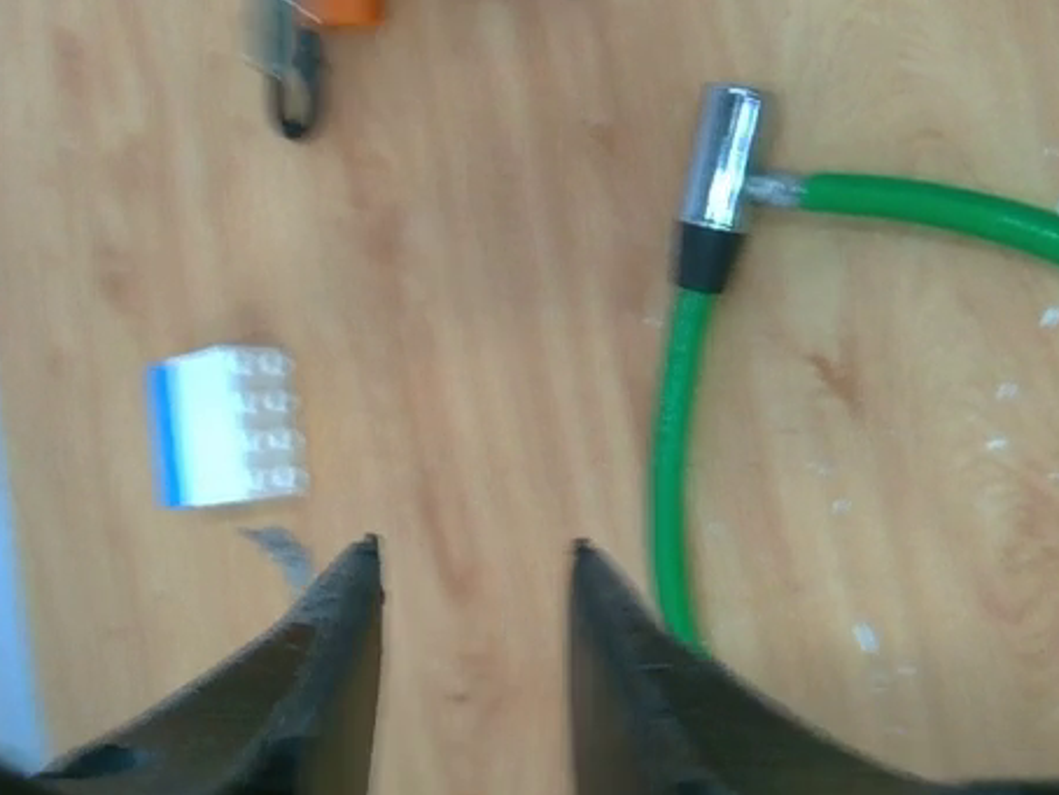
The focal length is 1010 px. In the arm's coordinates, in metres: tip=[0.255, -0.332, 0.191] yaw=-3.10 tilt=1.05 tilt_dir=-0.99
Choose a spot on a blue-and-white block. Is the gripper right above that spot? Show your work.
Blue-and-white block: pixel (218, 390)
Spot straight below the gripper: (894, 486)
Gap right in the picture ≈ -0.260 m
Gap up in the picture ≈ 0.024 m
Picture right, in the arm's axes = (cos(yaw), sin(yaw)) = (cos(-3.10), sin(-3.10)) = (-0.999, -0.042)
Picture up, in the arm's axes = (-sin(yaw), cos(yaw)) = (0.042, -0.999)
Move = gap right * picture right + gap up * picture up = -0.260 * (-0.999, -0.042) + 0.024 * (0.042, -0.999) = (0.261, -0.013) m
Target = tip + move = (0.255, -0.332) + (0.261, -0.013) = (0.516, -0.345) m
Distance to move = sqrt(0.261^2 + (-0.013)^2) = 0.261 m
Lined up (within 0.02 m)? 0.261 >= 0.02, so no
